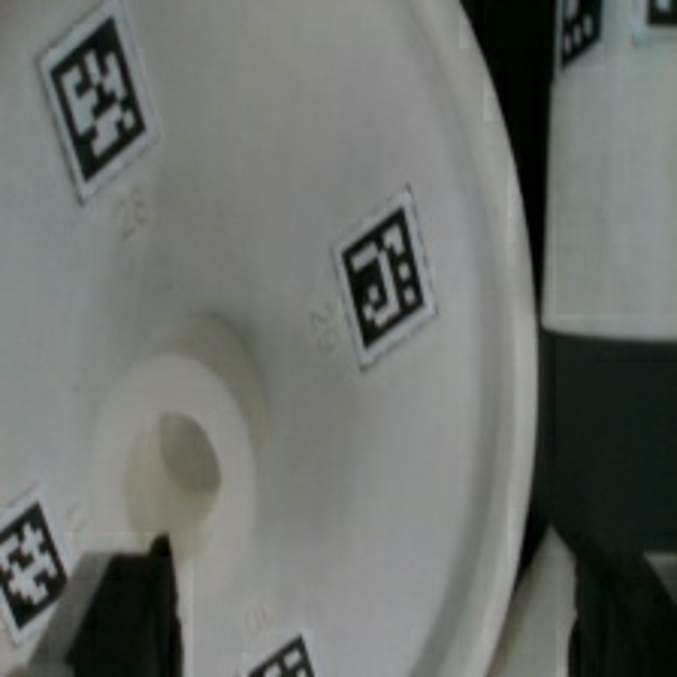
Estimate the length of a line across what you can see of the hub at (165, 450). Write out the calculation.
True size ≈ 4.6 cm
Edges: (98, 444), (252, 458)
Apparent size = √((252 - 98)² + (458 - 444)²) = 155 px
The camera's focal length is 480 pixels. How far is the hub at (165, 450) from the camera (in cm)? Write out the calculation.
Depth = focal length × true size / apparent size = 480 × 4.6 / 155 = 14.2 cm
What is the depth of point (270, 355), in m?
0.141
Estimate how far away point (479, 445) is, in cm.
14.8
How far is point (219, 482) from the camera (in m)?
0.145
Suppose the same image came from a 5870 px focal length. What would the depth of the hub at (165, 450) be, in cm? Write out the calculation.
Depth = focal length × true size / apparent size = 5870 × 4.6 / 155 = 174.2 cm
